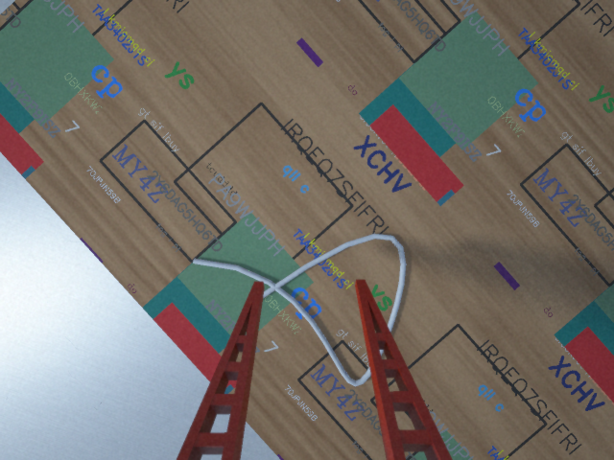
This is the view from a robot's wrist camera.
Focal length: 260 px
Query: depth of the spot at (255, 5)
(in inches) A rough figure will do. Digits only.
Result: 6
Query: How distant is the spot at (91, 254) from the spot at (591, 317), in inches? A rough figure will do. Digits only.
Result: 12
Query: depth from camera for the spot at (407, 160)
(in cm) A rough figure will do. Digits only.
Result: 15
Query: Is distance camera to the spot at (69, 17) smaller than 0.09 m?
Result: No
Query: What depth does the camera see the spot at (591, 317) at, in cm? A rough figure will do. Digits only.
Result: 15
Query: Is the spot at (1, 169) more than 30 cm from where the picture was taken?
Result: No
